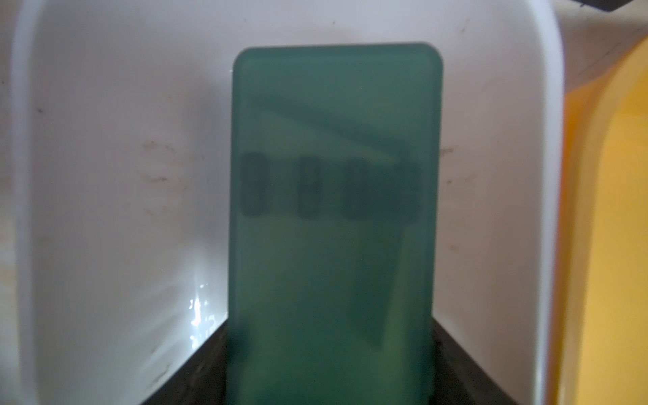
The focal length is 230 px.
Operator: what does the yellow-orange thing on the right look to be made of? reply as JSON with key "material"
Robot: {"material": "plastic"}
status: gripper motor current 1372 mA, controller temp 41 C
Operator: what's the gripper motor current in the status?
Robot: 1372 mA
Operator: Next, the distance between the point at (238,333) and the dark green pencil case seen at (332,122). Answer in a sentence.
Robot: Taking depth into account, the point at (238,333) and the dark green pencil case seen at (332,122) are 6.9 cm apart.
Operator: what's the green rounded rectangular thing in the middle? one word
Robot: Case
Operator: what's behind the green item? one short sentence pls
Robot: A white tray with rounded corners is behind it.
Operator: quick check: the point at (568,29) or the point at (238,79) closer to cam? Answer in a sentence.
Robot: Looking at the point at (568,29) and the point at (238,79), the camera sits closer to the point at (238,79).
